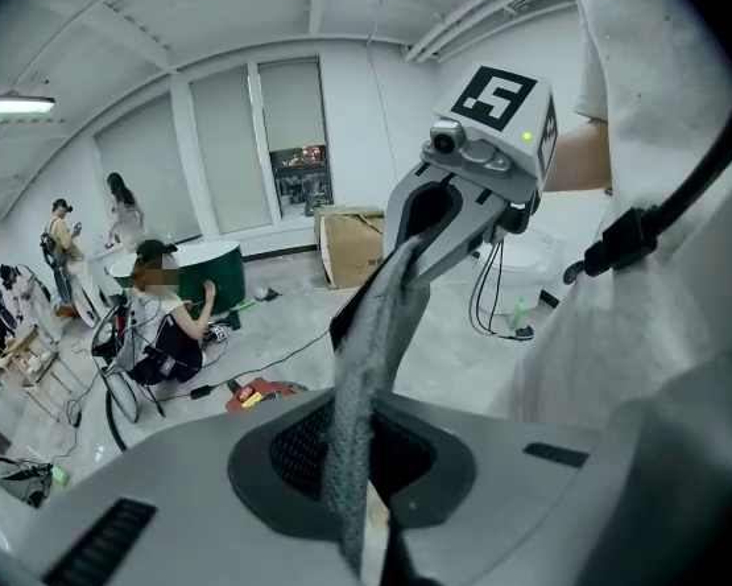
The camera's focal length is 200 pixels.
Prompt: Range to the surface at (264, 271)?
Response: 2.17 metres

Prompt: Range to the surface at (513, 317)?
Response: 1.30 metres

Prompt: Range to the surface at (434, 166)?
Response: 0.15 metres

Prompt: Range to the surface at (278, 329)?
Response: 1.33 metres

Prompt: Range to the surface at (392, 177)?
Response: 2.47 metres

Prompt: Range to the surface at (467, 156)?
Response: 0.12 metres

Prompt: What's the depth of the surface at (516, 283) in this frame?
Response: 1.24 metres

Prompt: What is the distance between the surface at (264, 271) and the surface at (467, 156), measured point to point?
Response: 2.41 metres

